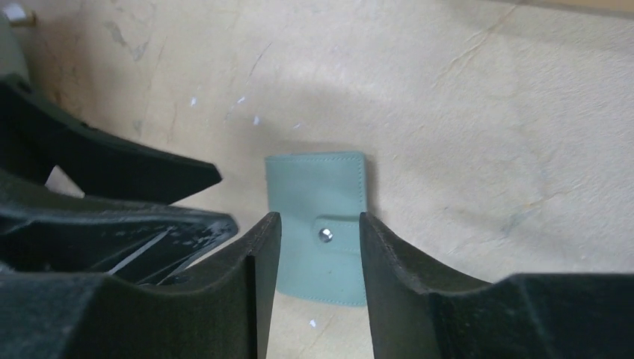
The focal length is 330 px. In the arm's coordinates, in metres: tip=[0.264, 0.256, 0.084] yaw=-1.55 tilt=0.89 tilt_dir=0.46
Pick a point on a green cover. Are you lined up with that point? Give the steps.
Green cover: at (315, 181)
Spot straight below the gripper: (373, 196)
Offset right in the image ≈ -0.038 m
Offset up in the image ≈ 0.010 m
Image right, in the arm's axes = (cos(yaw), sin(yaw)) = (cos(-1.55), sin(-1.55)) = (0.021, -1.000)
Image up, in the arm's axes = (-sin(yaw), cos(yaw)) = (1.000, 0.021)
Move = offset right × image right + offset up × image up = -0.038 × (0.021, -1.000) + 0.010 × (1.000, 0.021) = (0.009, 0.038) m
Goal = tip + move = (0.264, 0.256) + (0.009, 0.038) = (0.273, 0.294) m
Distance to move = √(0.009² + 0.038²) = 0.039 m
Lined up (within 0.02 m)? 0.039 ≥ 0.02, so no
